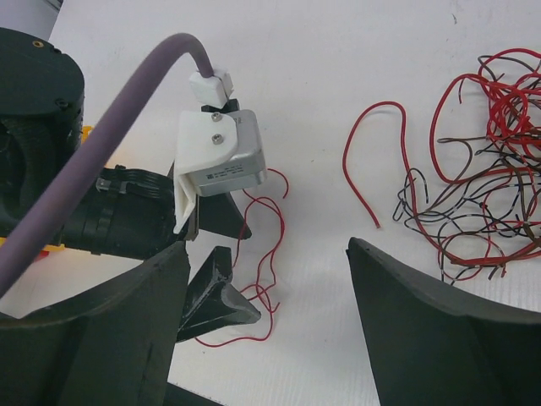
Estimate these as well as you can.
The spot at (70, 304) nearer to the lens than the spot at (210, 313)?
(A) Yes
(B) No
A
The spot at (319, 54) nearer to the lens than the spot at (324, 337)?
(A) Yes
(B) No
B
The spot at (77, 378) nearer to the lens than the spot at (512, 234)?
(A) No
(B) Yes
B
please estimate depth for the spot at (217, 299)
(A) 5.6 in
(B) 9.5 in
B
